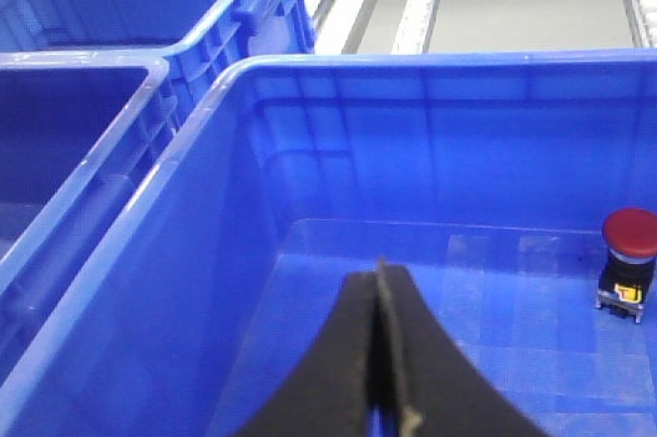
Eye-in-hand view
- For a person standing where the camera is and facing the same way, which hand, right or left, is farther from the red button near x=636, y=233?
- Left
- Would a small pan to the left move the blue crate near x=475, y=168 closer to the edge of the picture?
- Yes
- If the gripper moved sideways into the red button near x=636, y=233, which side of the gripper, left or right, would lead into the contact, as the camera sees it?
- Right
